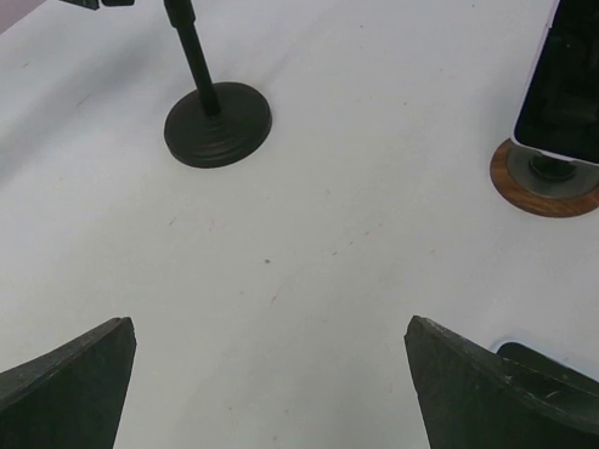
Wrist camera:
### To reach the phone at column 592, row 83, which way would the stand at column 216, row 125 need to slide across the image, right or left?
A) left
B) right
B

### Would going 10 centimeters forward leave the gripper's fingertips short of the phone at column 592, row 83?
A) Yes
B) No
A

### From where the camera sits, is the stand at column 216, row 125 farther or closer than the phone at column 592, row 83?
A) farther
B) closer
A

